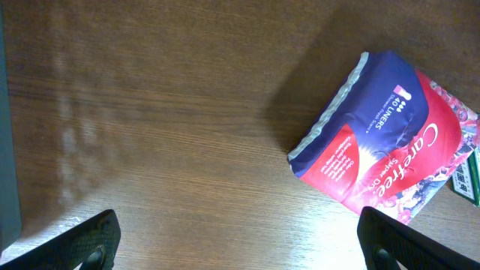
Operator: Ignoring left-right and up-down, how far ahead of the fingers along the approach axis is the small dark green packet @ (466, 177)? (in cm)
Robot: 13.3 cm.
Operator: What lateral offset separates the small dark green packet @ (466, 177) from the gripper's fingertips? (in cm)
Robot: 23.2 cm right.
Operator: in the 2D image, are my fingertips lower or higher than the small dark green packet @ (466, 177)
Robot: Lower.
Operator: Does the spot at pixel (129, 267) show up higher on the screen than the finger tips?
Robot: No.
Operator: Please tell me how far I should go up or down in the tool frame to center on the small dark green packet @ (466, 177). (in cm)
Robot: 7.5 cm down.
